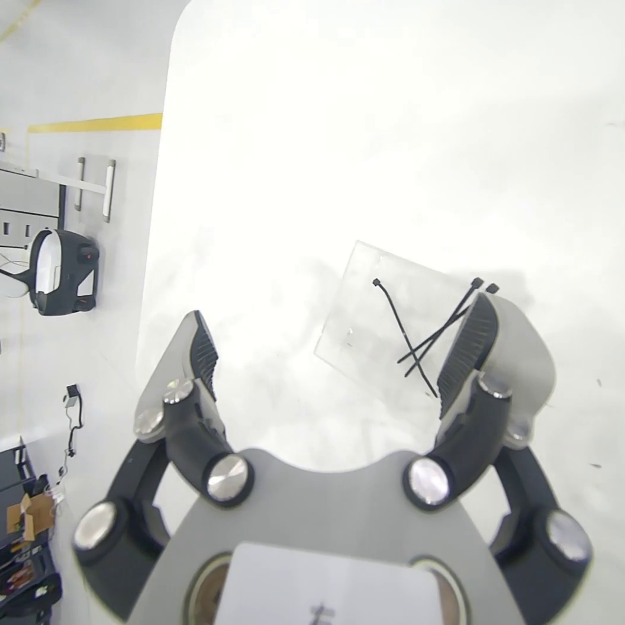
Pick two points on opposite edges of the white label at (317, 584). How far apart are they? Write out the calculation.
True size ≈ 3.8 cm
Edges: (224, 584), (454, 584)
Size in the image = 454 − 224 = 230 px
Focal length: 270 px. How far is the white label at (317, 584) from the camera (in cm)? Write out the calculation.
Distance from the camera = focal length × true size ÷ size in the image = 270 × 3.8 ÷ 230 = 4.5 cm
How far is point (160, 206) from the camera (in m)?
0.388
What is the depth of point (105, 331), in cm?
222.5
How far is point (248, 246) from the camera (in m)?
0.289
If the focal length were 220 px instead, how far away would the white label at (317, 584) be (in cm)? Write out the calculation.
Distance from the camera = focal length × true size ÷ size in the image = 220 × 3.8 ÷ 230 = 3.6 cm
